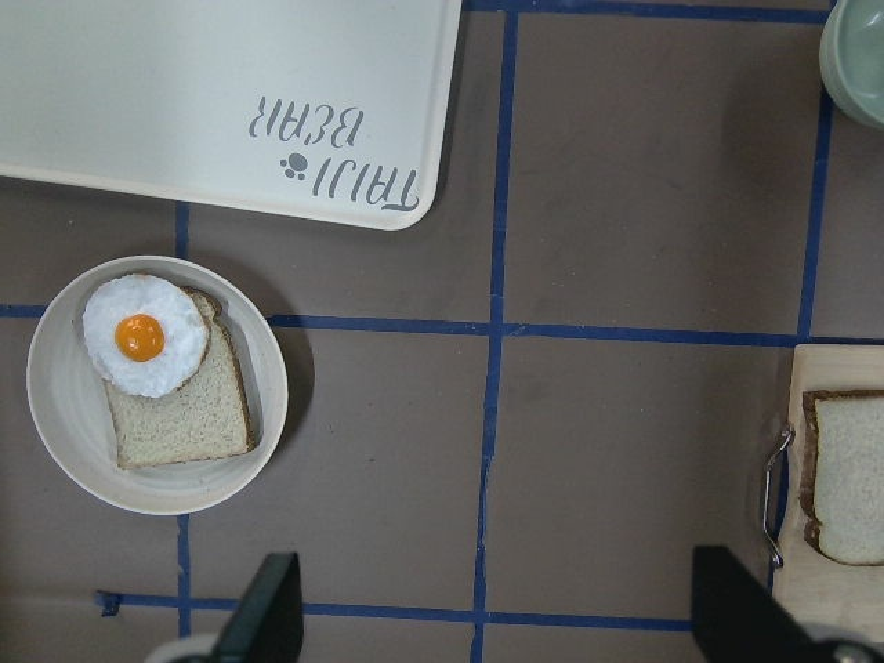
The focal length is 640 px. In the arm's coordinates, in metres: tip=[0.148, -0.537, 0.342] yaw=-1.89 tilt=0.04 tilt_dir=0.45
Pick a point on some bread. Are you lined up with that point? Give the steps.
Bread: at (843, 482)
Where the gripper would land: (473, 376)
Error right in the image ~ 0.280 m
Error up in the image ~ -0.085 m
Image right, in the arm's axes = (cos(yaw), sin(yaw)) = (cos(-1.89), sin(-1.89)) = (-0.314, -0.949)
Image up, in the arm's axes = (-sin(yaw), cos(yaw)) = (0.949, -0.314)
Move = error right * image right + error up * image up = 0.280 * (-0.314, -0.949) + (-0.085) * (0.949, -0.314) = (-0.169, -0.239) m
Goal = tip + move = (0.148, -0.537) + (-0.169, -0.239) = (-0.021, -0.776) m
Length of the move = sqrt((-0.169)**2 + (-0.239)**2) = 0.293 m
Lined up (within 0.02 m)? 0.293 >= 0.02, so no
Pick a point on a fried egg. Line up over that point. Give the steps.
Fried egg: at (145, 332)
Where the gripper would land: (473, 376)
Error right in the image ~ -0.240 m
Error up in the image ~ 0.042 m
Image right, in the arm's axes = (cos(yaw), sin(yaw)) = (cos(-1.89), sin(-1.89)) = (-0.314, -0.949)
Image up, in the arm's axes = (-sin(yaw), cos(yaw)) = (0.949, -0.314)
Move = error right * image right + error up * image up = -0.240 * (-0.314, -0.949) + 0.042 * (0.949, -0.314) = (0.115, 0.215) m
Goal = tip + move = (0.148, -0.537) + (0.115, 0.215) = (0.263, -0.322) m
Length of the move = sqrt(0.115**2 + 0.215**2) = 0.244 m
Lined up already (within 0.02 m)? 0.244 >= 0.02, so no
